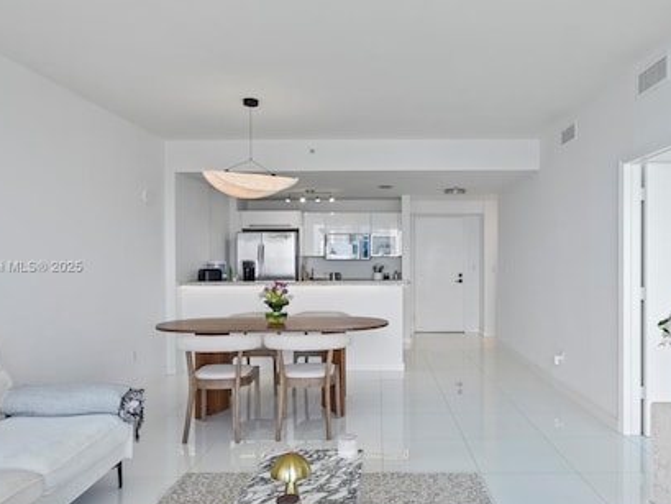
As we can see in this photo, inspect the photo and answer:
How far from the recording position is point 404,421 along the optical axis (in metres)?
4.23

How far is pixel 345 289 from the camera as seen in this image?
247 inches

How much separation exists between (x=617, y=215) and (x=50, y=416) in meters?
3.93

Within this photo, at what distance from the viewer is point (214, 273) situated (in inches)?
263

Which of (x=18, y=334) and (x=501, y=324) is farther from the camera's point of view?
(x=501, y=324)

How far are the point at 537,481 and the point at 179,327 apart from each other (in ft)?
9.16

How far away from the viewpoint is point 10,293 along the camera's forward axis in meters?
3.77

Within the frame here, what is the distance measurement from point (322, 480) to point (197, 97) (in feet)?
11.3

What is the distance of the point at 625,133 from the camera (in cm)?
363

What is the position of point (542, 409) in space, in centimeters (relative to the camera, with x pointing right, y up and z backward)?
(182, -139, -436)

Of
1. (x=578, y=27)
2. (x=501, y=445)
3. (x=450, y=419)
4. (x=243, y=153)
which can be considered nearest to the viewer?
(x=578, y=27)

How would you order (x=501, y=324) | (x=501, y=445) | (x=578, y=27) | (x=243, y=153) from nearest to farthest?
(x=578, y=27) < (x=501, y=445) < (x=243, y=153) < (x=501, y=324)

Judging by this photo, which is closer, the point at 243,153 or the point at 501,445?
the point at 501,445

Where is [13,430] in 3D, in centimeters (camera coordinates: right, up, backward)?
(-157, -89, -277)

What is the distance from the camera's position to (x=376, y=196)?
839 centimetres

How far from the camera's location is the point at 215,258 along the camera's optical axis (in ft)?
24.8

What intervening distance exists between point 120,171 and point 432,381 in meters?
3.79

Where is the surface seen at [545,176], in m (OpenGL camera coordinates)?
(2.32, 0.83, -5.52)

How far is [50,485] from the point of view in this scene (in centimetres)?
240

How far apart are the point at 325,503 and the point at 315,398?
318 centimetres

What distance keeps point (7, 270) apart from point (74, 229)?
0.81 meters

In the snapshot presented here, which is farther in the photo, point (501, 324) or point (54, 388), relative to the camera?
point (501, 324)

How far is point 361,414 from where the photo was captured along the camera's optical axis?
447 centimetres
